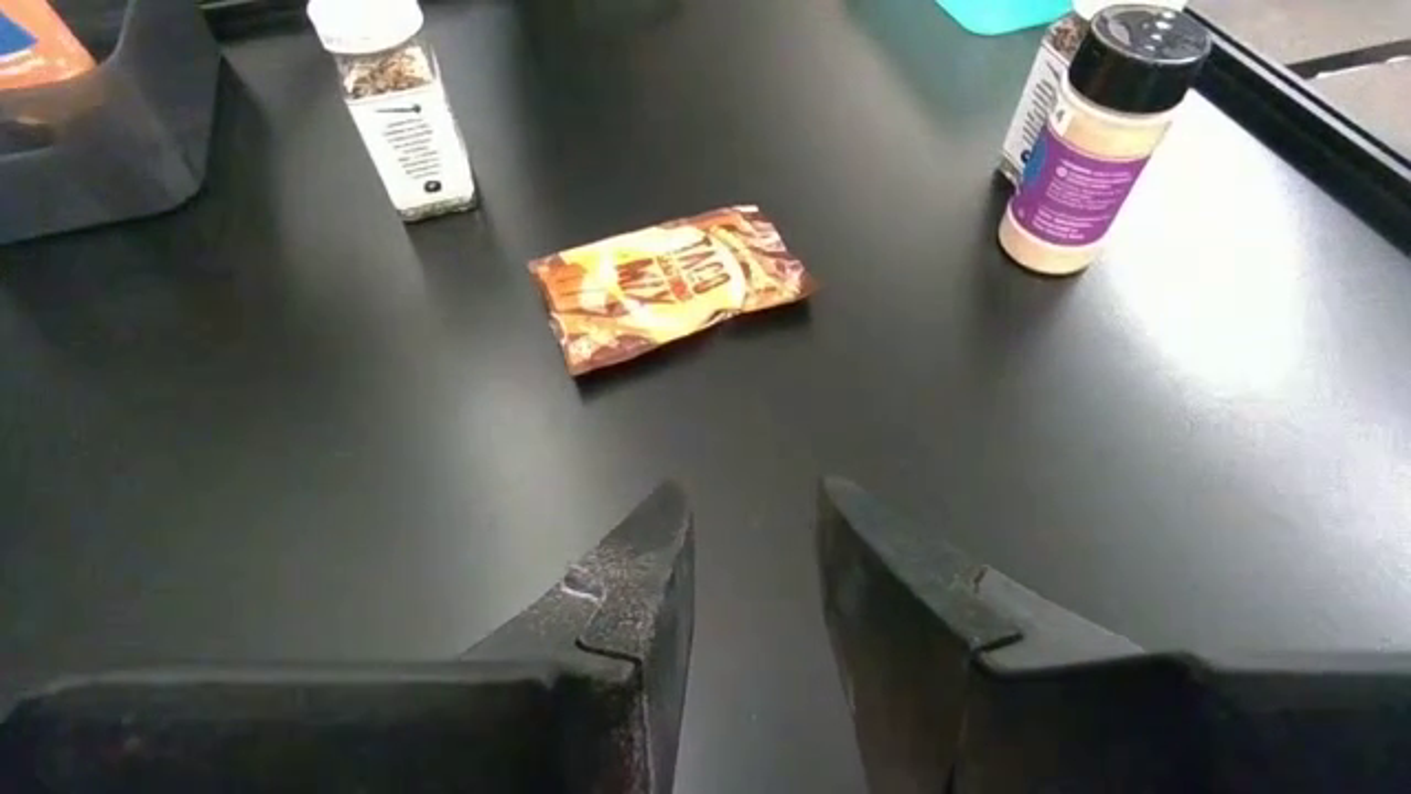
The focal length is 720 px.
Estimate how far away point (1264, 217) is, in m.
0.373
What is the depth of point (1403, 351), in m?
0.323
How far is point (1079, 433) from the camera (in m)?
0.302
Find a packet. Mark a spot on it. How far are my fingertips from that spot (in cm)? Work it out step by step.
Where the fingertips would meet: pixel (772, 512), depth ≈ 10.9 cm
Packet: pixel (640, 287), depth ≈ 33.5 cm
Ahead = object depth - fingertip depth = 33.5 - 10.9 = 22.6 cm
Right of the fingertips ≈ -3.9 cm
Down from the fingertips ≈ -6.6 cm
Distance = √(ahead² + right² + down²) = √(22.6² + (-3.9)² + (-6.6)²) = 23.9 cm
